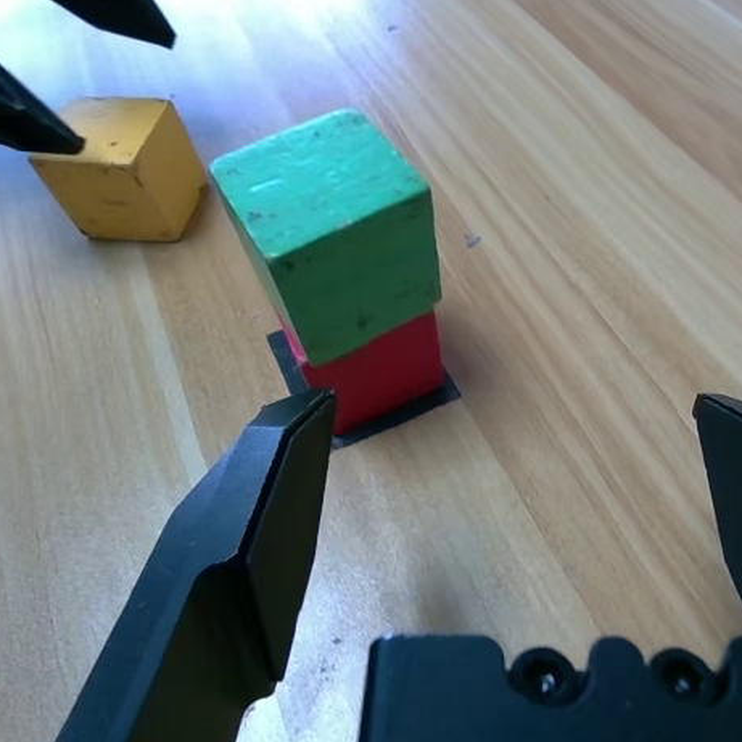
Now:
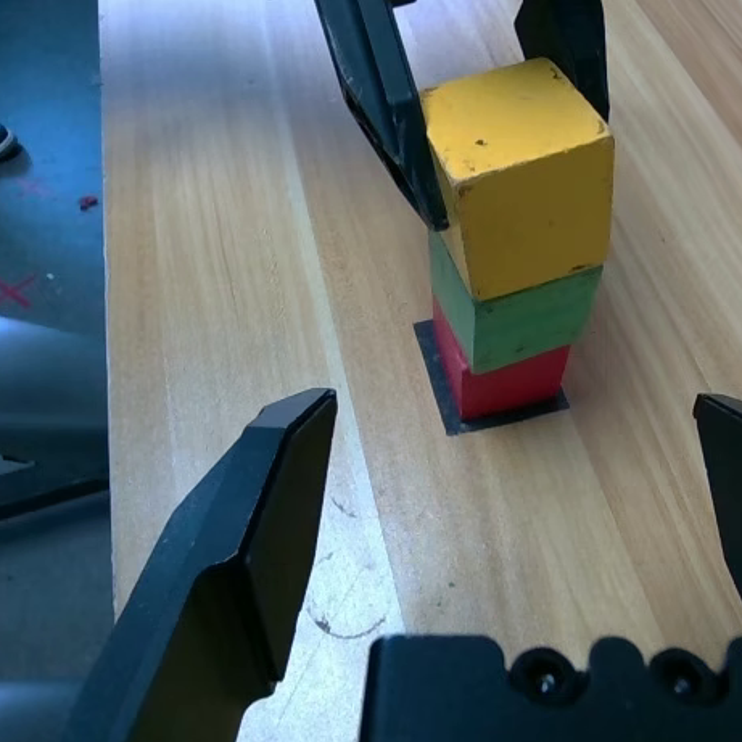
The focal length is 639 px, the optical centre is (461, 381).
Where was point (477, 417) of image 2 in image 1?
[350, 428]
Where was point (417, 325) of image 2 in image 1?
[271, 337]
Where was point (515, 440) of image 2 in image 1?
[401, 446]
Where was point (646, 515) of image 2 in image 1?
[571, 506]
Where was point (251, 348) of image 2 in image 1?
[72, 398]
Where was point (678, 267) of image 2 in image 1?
[567, 222]
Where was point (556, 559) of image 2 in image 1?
[466, 582]
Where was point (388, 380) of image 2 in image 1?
[241, 405]
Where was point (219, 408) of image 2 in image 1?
[32, 475]
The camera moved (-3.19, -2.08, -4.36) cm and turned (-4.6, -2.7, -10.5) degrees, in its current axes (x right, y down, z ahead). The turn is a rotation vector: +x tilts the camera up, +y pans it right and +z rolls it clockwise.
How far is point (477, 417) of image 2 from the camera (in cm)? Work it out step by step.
Same point in image 1: (350, 428)
Lens distortion: small
Without the rotation = (350, 428) rotated by (4.6, 2.7, 10.5) degrees = (379, 359)
Disparity in x = 379 - 477 = -98 px
Pixels from centre = 379 - 461 = -82 px
Depth = (focal length × move right - pixels from centre × move ahead) / disparity = (639 × (-3.19) - (-82) × (-4.36)) / (-98) = (-2038.41 - 357.52) / (-98) = -2395.93 / (-98) = 24.4 cm
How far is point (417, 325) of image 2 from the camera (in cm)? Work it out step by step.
Same point in image 1: (271, 337)
Lens distortion: small
Without the rotation = (271, 337) rotated by (4.6, 2.7, 10.5) degrees = (317, 255)
Disparity in x = 317 - 417 = -100 px
Pixels from centre = 317 - 461 = -144 px
Depth = (focal length × move right - pixels from centre × move ahead) / disparity = (639 × (-3.19) - (-144) × (-4.36)) / (-100) = (-2038.41 - 627.84) / (-100) = -2666.25 / (-100) = 26.7 cm
